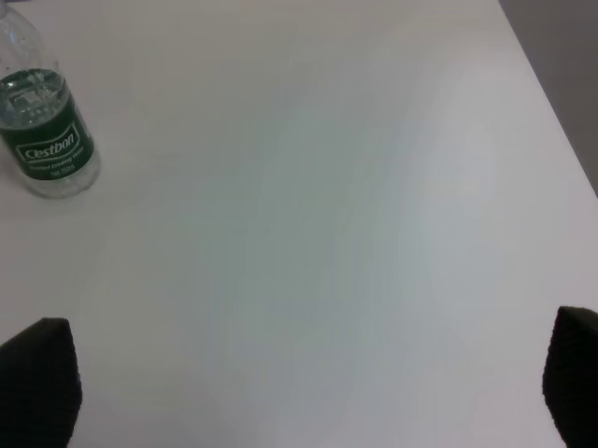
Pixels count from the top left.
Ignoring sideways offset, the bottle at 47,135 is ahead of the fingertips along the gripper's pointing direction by 7.4 in.
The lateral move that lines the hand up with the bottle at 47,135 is 4.9 in left.
